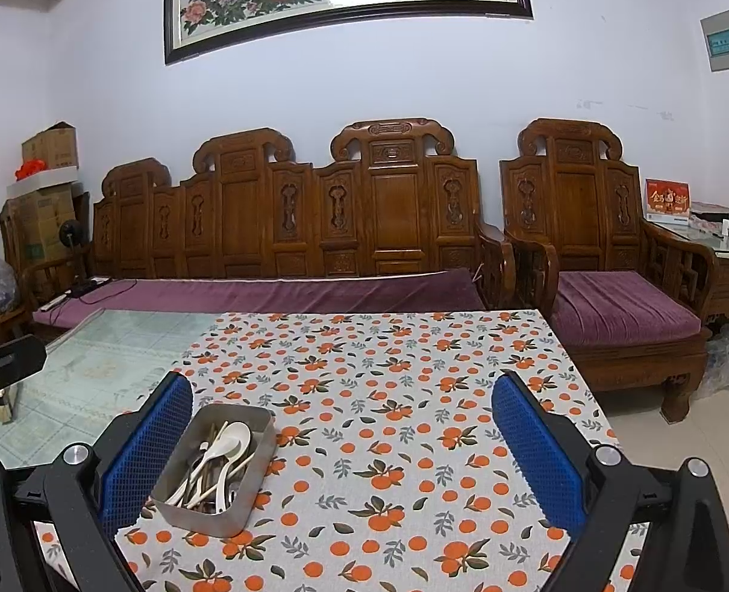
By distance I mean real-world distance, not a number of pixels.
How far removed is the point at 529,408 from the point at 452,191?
1.480 m

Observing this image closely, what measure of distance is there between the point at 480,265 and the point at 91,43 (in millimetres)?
2578

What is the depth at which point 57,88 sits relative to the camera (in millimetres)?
1557

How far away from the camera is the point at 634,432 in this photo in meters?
0.934

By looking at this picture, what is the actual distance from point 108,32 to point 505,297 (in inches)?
98.97

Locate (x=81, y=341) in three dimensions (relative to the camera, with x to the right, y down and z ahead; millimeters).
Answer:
(-820, 147, 846)

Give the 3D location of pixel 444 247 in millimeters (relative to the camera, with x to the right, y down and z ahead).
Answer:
(332, -198, 1498)

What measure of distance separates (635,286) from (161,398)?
5.068 ft

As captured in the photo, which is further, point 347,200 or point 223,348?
point 347,200

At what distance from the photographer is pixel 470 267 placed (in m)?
1.489

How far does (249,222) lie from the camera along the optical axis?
1618mm

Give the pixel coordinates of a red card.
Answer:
(667, 199)

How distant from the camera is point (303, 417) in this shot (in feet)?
1.915

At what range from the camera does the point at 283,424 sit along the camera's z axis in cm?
57.0

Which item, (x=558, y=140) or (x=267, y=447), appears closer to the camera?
(x=267, y=447)

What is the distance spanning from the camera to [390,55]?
1.354 metres

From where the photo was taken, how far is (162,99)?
60.61 inches

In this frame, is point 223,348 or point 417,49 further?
point 417,49
